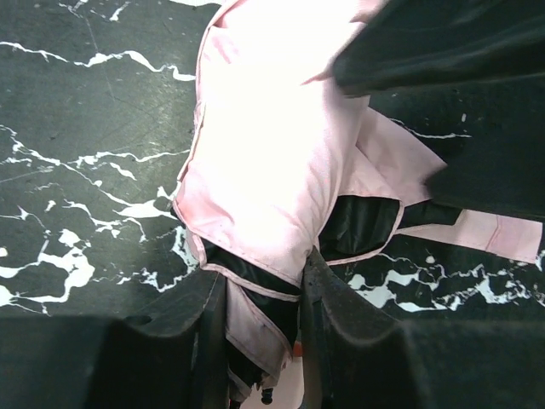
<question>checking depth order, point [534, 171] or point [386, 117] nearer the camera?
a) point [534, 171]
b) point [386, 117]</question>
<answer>a</answer>
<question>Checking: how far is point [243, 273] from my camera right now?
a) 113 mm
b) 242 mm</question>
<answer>a</answer>
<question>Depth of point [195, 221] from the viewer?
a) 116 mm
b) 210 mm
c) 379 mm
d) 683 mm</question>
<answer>a</answer>
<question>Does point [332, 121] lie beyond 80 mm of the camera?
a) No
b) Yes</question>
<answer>b</answer>
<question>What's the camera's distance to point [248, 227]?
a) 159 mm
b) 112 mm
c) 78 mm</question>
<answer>b</answer>
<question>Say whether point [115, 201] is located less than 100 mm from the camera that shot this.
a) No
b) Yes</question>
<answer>a</answer>
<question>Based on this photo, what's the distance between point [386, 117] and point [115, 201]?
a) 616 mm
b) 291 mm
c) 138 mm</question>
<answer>c</answer>
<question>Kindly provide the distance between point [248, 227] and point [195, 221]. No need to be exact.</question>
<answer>18 mm</answer>
